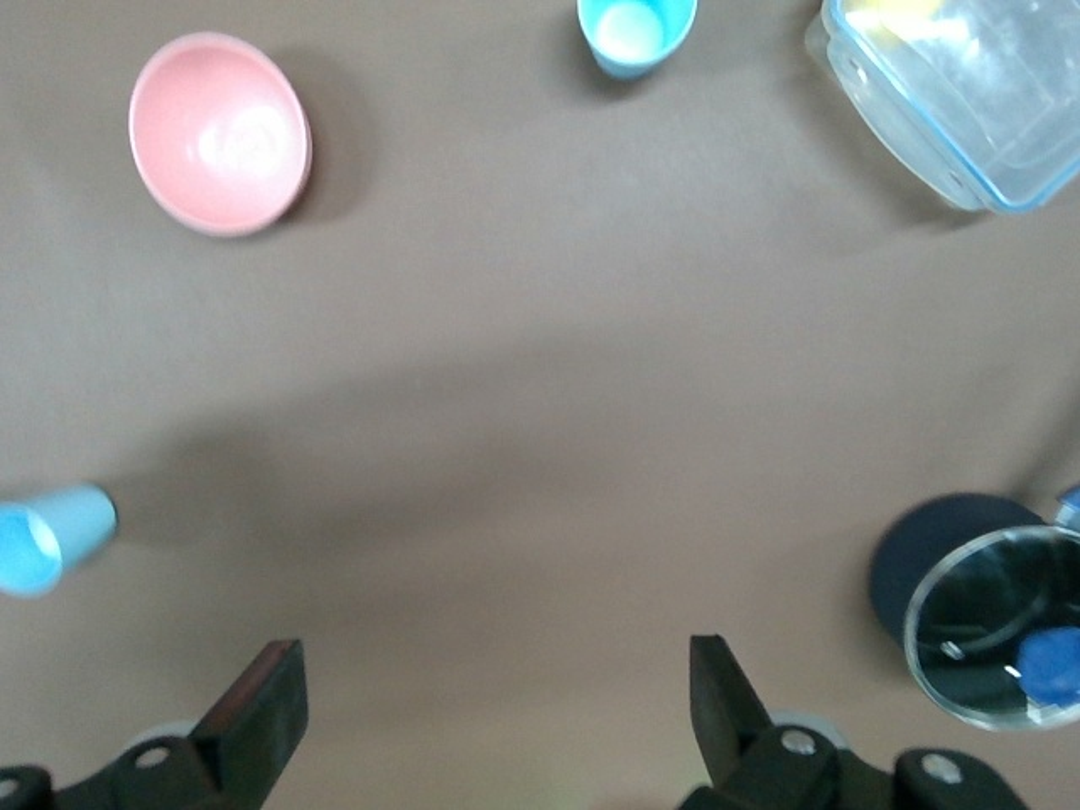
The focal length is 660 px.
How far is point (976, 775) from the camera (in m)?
0.093
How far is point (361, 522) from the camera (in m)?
0.595
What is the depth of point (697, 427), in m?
0.555
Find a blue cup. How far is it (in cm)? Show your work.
Position in the image: (54, 530)
Edge pixels: (44, 493), (63, 573)
Size in pixels = √((63 - 44)² + (573 - 493)²) = 82 px
Actual size ≈ 6.9 cm
Depth = focal length · actual size / size in pixels = 660 · 6.9 / 82 = 55.5 cm
